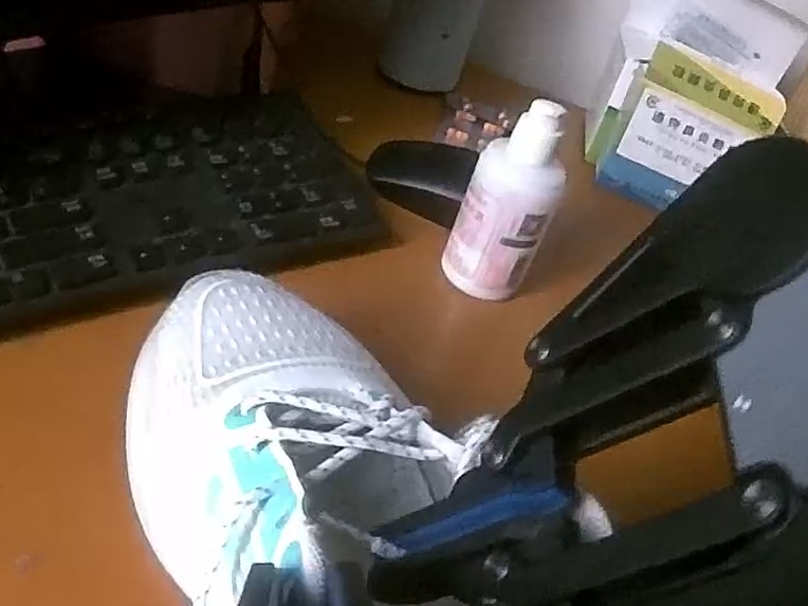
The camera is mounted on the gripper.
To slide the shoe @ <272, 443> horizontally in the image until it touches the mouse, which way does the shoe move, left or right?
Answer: right
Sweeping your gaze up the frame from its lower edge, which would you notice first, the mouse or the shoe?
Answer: the shoe
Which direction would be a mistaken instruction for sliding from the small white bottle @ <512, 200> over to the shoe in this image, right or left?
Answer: right
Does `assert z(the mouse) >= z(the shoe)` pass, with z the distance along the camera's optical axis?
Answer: yes
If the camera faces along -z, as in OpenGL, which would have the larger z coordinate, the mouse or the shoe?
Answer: the shoe
